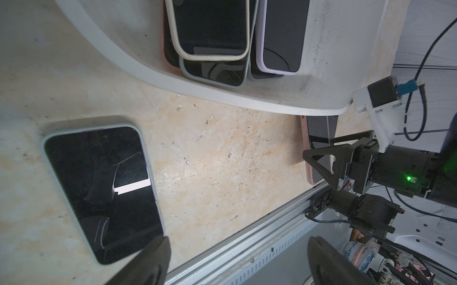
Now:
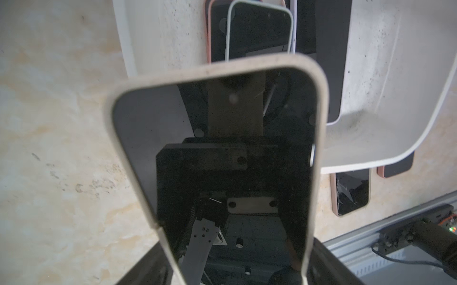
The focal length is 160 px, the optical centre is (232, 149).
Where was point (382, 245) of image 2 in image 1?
[311, 210]
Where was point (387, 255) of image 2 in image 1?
[314, 217]
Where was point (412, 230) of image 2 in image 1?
[329, 195]
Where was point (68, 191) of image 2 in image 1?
out of view
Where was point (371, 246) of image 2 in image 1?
[304, 212]
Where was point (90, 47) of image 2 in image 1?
out of view
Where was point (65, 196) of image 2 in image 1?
out of view
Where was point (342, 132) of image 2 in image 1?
[293, 94]
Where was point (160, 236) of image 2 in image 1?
moved
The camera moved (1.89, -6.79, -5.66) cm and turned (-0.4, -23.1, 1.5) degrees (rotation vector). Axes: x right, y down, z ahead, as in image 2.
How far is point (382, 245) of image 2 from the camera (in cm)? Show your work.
In image 1: (311, 210)
Lens distortion: small, but non-square pixels can throw off triangulation
Estimated depth ≈ 35.4 cm
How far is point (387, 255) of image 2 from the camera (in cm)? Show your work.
In image 1: (314, 217)
Lens distortion: small, but non-square pixels can throw off triangulation
Estimated depth ≈ 37.1 cm
